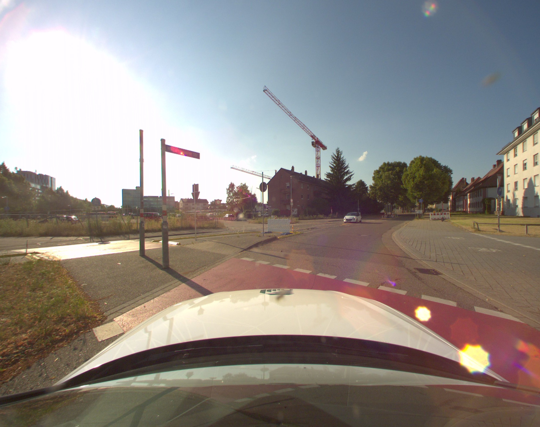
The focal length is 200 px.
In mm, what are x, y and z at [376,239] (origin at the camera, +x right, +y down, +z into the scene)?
(5492, 1458, 10806)

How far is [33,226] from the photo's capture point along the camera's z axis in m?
17.6

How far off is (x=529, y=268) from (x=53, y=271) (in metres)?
11.9

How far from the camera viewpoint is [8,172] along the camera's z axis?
150 ft

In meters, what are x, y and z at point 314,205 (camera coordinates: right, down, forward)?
(10.50, -1.86, 51.73)

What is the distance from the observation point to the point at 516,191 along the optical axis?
3247cm

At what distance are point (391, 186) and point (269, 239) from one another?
186 ft

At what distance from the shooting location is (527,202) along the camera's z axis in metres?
29.3

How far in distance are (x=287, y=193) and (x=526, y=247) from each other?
4523 cm

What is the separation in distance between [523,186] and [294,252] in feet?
142

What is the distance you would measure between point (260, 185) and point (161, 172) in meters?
6.94

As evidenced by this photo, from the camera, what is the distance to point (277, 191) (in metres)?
54.2

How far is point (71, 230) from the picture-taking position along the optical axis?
1551cm

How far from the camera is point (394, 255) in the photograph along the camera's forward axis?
7.01 m

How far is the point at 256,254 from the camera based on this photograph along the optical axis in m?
7.15

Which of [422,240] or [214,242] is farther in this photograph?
[422,240]

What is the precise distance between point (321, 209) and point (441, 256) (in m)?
44.2

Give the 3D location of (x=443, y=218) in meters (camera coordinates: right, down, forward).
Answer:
(24.78, 0.85, 29.52)

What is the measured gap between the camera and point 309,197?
5586 cm

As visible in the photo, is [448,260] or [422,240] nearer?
[448,260]

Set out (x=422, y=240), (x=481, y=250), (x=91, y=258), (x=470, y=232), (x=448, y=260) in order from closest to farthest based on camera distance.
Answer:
(x=448, y=260)
(x=91, y=258)
(x=481, y=250)
(x=422, y=240)
(x=470, y=232)

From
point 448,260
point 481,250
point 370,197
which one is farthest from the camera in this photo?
point 370,197

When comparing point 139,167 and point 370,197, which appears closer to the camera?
point 139,167
